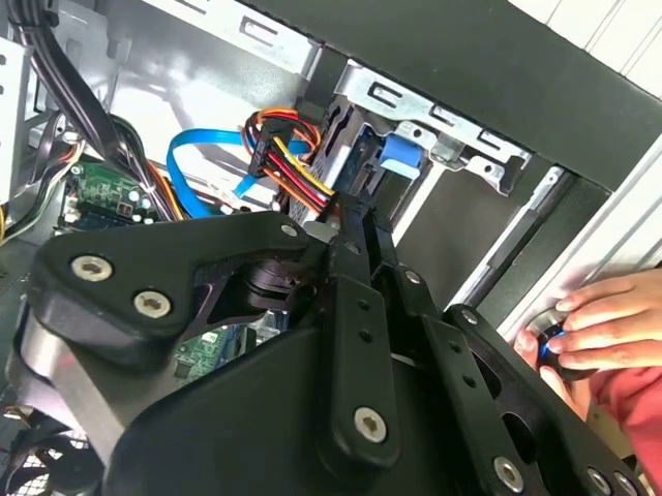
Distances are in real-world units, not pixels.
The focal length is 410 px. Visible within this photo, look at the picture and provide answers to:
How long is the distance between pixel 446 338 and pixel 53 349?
3.06 inches

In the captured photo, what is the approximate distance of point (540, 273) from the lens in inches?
7.23

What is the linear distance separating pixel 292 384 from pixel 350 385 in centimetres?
1.1

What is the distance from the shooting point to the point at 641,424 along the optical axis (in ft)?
2.098

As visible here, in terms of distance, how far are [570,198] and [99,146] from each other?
0.213 m

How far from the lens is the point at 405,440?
7.1 cm

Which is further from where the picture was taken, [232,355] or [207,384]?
[232,355]

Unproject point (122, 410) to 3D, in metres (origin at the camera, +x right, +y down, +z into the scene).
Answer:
(-0.031, 0.025, 0.061)

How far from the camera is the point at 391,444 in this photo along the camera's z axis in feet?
0.202

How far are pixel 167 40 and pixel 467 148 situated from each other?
0.220 meters

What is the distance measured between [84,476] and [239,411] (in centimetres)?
36.1

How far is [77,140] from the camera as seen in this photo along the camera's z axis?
26.1 centimetres

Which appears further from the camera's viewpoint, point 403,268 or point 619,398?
point 619,398

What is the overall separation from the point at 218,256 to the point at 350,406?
43mm

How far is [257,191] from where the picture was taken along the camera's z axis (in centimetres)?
32.9

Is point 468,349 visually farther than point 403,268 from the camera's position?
No

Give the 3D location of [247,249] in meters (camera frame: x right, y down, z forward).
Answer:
(-0.019, 0.001, 0.095)

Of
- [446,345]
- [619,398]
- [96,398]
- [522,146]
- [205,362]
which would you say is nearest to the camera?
[96,398]

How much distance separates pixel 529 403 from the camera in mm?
96

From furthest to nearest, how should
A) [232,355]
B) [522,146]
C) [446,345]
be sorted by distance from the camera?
1. [232,355]
2. [522,146]
3. [446,345]

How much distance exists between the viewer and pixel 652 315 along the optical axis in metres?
0.374

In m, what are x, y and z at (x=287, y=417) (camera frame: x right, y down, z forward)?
(-0.007, 0.028, 0.066)

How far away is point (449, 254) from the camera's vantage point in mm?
245
